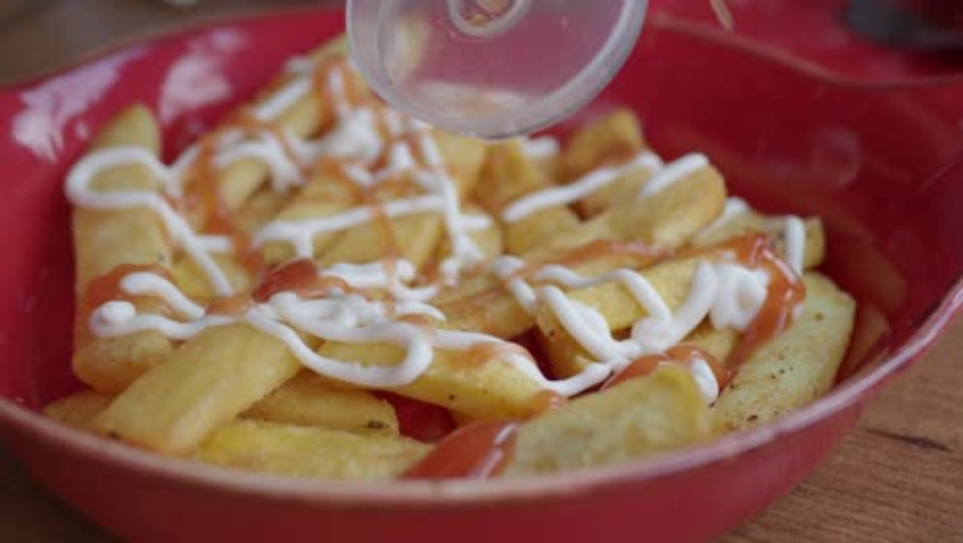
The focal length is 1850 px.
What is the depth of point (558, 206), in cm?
44.4
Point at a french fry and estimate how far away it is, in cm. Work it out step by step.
Position in the image: (116, 251)
Opposite edges: (110, 391), (130, 107)
Span in pixels = √((130 - 110)² + (391 - 107)²) = 285 px
Real span ≈ 6.3 cm
Depth = focal length · real span / span in pixels = 1850 · 6.3 / 285 = 40.9 cm
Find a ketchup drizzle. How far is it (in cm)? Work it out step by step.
Position in the image: (468, 453)
Opposite edges: (402, 476), (517, 430)
Span in pixels = √((517 - 402)² + (476 - 430)²) = 124 px
Real span ≈ 2.2 cm
Depth = focal length · real span / span in pixels = 1850 · 2.2 / 124 = 32.8 cm
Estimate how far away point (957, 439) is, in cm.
40.3
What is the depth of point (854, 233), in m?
0.441
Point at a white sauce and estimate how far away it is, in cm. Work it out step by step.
Position in the image: (400, 278)
Opposite edges: (73, 198), (764, 297)
Span in pixels = √((764 - 73)² + (297 - 198)²) = 698 px
Real span ≈ 14.8 cm
Depth = focal length · real span / span in pixels = 1850 · 14.8 / 698 = 39.2 cm
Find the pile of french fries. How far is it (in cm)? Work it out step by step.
Position in the image: (361, 424)
Opposite edges: (77, 301), (848, 307)
Span in pixels = √((848 - 77)² + (307 - 301)²) = 771 px
Real span ≈ 15.8 cm
Depth = focal length · real span / span in pixels = 1850 · 15.8 / 771 = 37.9 cm
